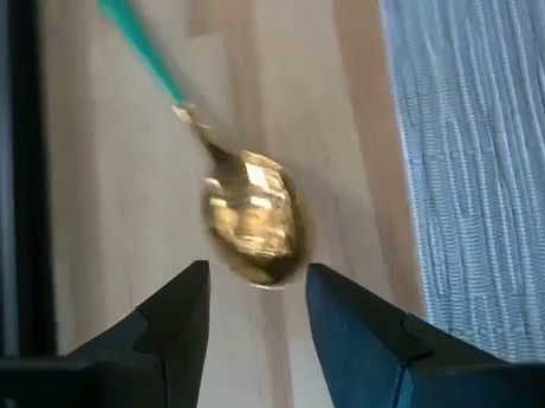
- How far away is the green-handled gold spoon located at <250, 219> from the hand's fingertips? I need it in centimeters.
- 2.6 cm
